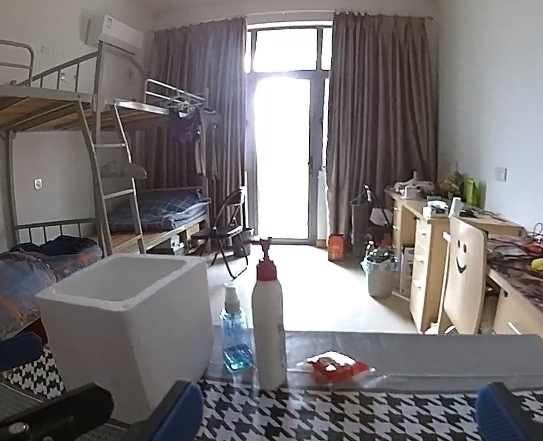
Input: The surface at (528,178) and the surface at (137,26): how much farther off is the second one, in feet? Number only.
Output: 6.6
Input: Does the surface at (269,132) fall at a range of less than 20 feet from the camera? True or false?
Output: True
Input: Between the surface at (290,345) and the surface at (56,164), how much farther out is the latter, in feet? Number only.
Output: 7.0
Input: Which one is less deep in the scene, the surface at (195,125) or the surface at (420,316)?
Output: surface at (420,316)
